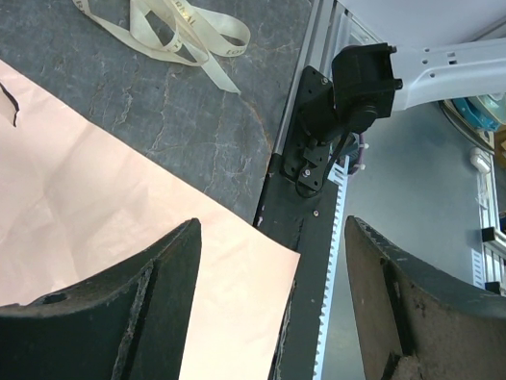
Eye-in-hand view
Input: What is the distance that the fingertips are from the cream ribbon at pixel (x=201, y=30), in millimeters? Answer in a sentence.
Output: The cream ribbon at pixel (x=201, y=30) lies roughly 397 millimetres from the fingertips.
